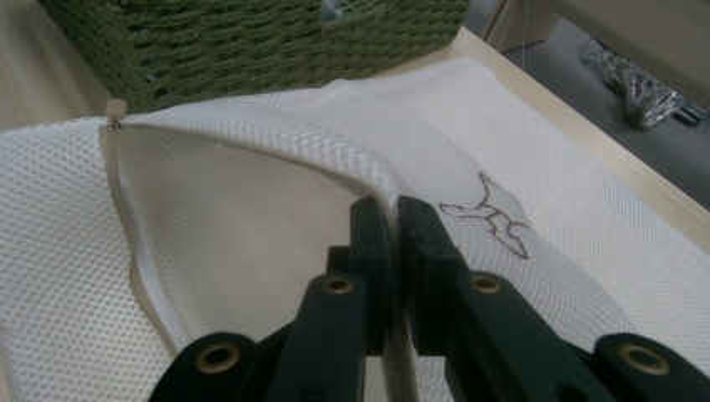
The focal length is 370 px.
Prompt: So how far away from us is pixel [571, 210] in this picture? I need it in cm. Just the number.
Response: 32.1

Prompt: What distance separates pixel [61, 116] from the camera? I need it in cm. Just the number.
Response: 28.4

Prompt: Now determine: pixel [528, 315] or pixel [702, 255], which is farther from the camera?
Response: pixel [702, 255]

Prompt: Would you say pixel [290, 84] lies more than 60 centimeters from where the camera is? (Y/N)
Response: N.

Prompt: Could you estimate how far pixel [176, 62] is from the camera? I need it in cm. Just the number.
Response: 23.6

